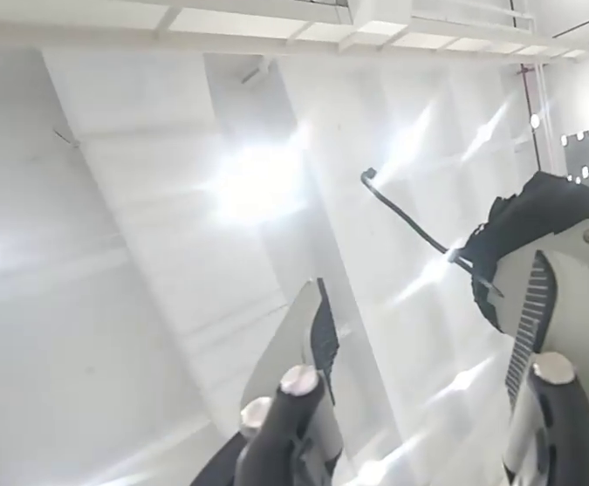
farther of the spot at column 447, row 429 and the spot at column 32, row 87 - The spot at column 447, row 429
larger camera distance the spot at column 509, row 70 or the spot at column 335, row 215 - The spot at column 509, row 70
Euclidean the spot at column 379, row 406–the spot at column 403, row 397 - 1.3 ft
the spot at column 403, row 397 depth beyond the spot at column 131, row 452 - 2.7 ft
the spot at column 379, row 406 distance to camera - 17.0 ft
